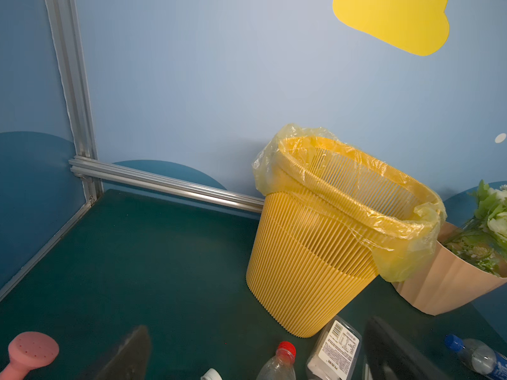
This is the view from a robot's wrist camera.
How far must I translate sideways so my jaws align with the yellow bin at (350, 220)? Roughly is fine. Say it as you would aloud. Five inches to the right
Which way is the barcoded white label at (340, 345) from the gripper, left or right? Right
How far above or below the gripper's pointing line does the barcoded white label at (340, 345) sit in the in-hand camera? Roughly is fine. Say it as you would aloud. Twelve inches down
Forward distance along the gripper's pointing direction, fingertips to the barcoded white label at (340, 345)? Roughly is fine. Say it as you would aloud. Seven inches
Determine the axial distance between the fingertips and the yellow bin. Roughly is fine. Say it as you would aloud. Seven inches
